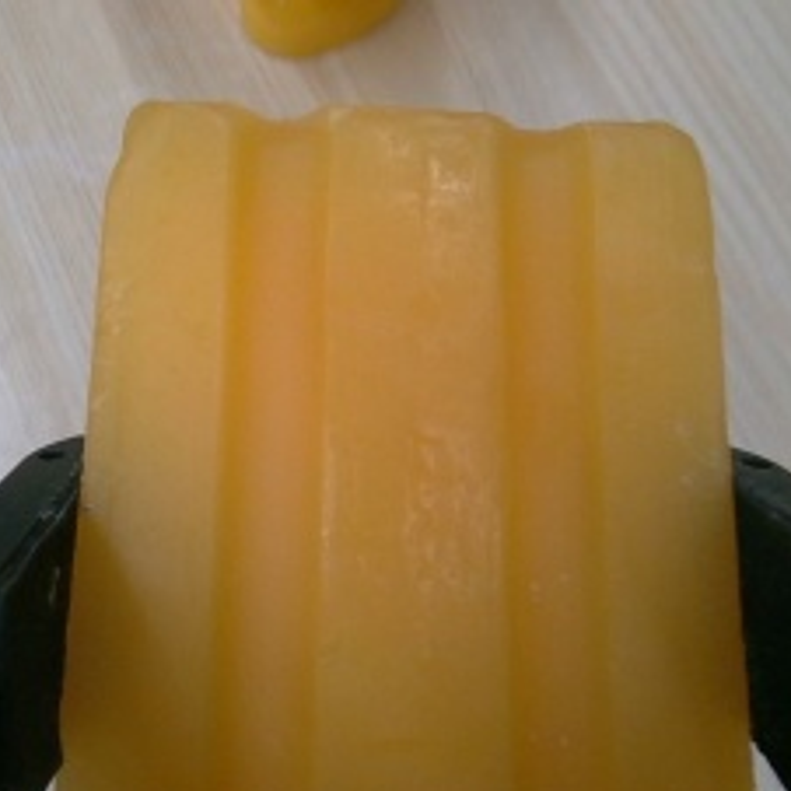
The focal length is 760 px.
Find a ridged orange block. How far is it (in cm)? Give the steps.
Position in the image: (404, 645)
Edges: (89, 472), (726, 472)
Size in the image = 726 - 89 = 637 px
True size: about 6.7 cm
Depth = focal length * true size / size in the image = 760 * 6.7 / 637 = 8.0 cm
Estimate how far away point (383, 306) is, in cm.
8.2
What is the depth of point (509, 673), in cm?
7.5
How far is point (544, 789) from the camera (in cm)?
7.3
